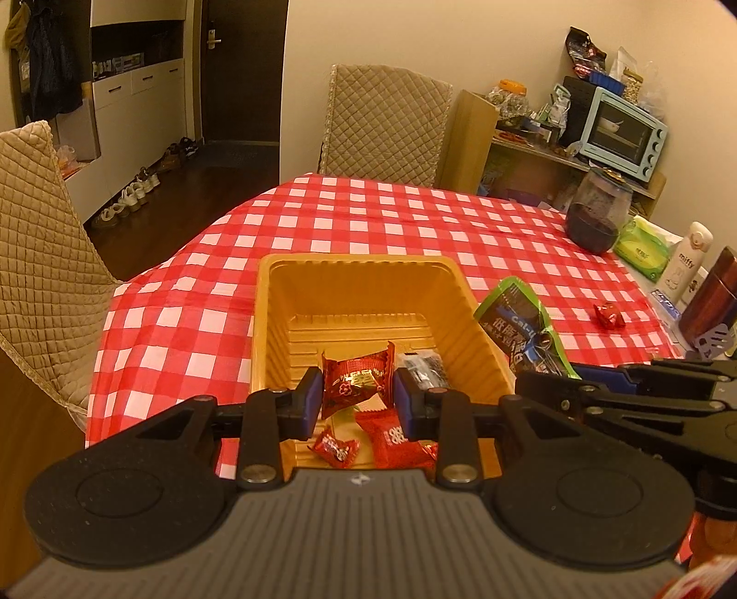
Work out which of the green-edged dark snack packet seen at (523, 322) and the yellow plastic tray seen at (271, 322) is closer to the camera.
the green-edged dark snack packet
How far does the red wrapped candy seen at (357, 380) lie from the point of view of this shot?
about 14.5 centimeters
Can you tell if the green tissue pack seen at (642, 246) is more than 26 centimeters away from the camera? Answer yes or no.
yes
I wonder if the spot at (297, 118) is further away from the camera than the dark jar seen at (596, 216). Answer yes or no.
yes
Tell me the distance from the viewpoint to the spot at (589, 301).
about 46.1 centimeters
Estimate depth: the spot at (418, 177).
about 121.8 centimeters
